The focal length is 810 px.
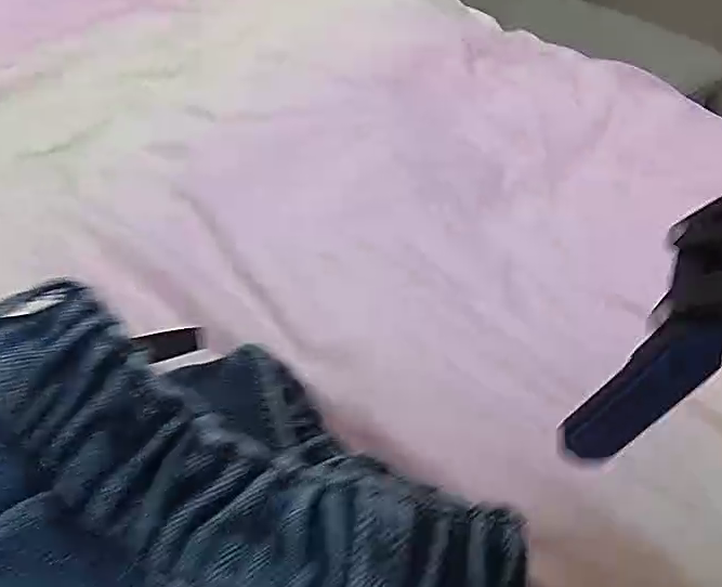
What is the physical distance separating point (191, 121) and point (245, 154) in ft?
0.149

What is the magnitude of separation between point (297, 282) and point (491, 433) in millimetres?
105

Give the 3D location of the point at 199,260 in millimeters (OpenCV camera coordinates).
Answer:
(-69, -15, 349)

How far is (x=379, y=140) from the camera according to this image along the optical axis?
40.6cm

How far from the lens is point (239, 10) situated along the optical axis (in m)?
0.508

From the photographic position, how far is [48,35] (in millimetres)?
483

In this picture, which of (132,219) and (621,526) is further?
(132,219)

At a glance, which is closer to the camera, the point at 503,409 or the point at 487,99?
the point at 503,409

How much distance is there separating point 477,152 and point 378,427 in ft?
0.569

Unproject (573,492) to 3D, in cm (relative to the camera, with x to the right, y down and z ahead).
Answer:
(7.2, 6.6, 26.6)

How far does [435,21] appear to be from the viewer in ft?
1.625

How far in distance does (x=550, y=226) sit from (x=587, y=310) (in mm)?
53

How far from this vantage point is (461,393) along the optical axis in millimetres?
296

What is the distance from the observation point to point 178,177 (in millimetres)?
389

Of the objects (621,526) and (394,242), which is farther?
(394,242)

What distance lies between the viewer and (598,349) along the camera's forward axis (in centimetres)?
31.4

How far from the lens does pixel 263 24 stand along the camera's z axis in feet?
1.627

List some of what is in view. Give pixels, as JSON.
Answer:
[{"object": "jeans", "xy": [96, 571]}]
